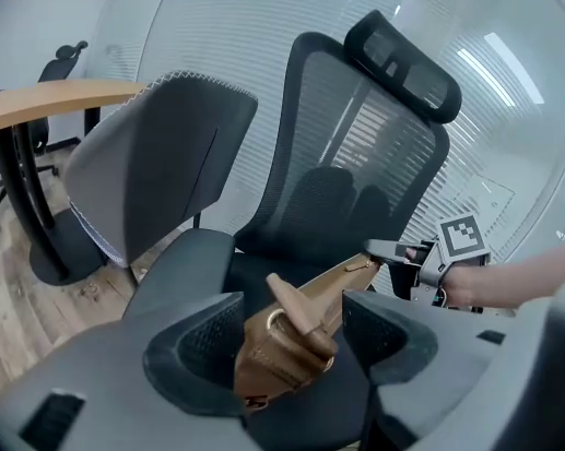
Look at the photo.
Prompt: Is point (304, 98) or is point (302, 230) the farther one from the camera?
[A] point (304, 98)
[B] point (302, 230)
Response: [B]

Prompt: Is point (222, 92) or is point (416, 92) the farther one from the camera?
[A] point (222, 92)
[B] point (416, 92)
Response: [B]

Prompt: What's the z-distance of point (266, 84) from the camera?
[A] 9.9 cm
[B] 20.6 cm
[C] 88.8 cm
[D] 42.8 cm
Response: [D]

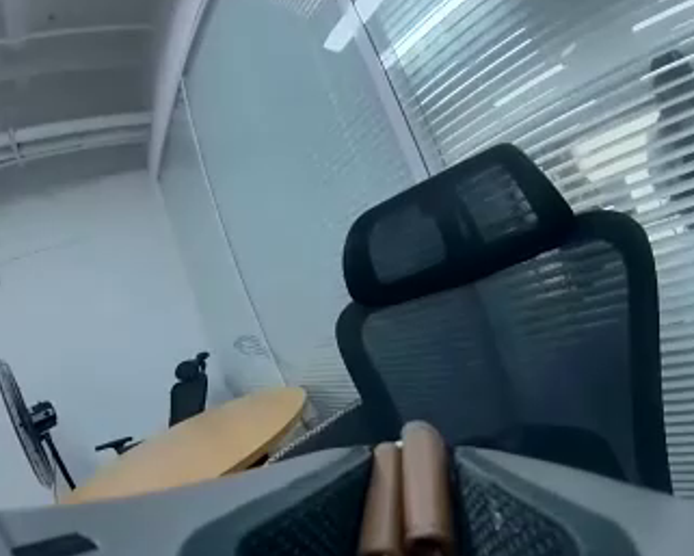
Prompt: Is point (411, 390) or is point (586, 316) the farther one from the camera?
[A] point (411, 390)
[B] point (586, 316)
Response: [A]

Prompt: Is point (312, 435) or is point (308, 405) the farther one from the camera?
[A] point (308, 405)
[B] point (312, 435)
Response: [A]

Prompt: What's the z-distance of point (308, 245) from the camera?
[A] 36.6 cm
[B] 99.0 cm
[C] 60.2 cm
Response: [B]

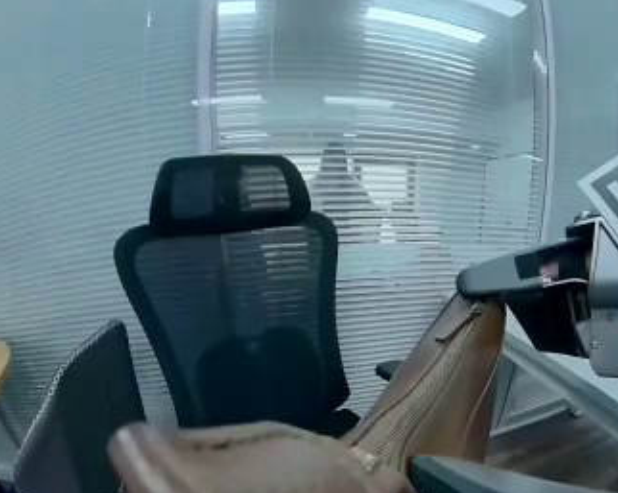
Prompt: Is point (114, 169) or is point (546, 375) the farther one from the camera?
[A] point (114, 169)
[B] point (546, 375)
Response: [A]

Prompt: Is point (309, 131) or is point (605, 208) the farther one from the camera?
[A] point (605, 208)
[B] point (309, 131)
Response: [B]

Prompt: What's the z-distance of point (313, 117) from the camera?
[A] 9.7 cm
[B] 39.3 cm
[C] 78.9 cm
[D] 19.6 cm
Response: [C]

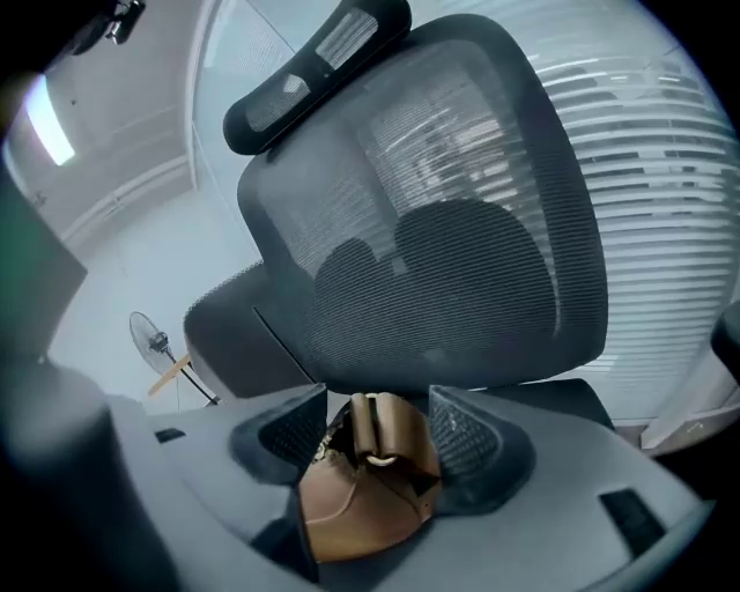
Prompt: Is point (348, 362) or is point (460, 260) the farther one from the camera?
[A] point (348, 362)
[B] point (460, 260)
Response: [A]

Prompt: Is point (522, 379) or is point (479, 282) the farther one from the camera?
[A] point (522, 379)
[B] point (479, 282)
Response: [A]

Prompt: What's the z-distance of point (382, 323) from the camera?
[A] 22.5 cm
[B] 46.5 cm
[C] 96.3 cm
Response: [A]

